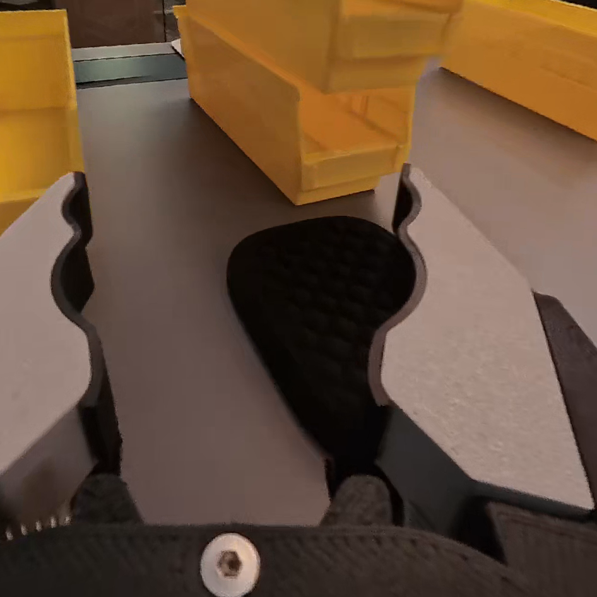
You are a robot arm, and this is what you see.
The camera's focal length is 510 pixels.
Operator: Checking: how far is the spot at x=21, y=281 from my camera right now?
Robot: 3.5 inches
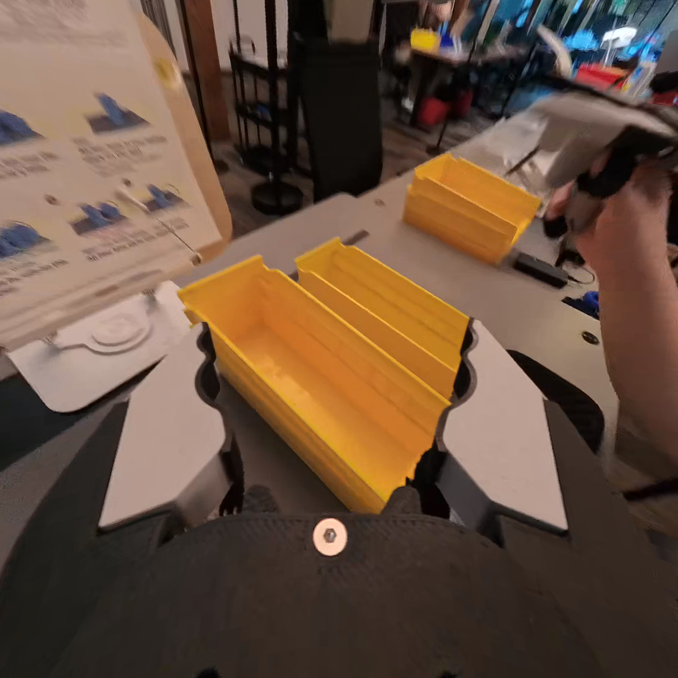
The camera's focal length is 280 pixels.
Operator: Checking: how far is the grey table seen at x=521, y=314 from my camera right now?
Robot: 23.3 inches
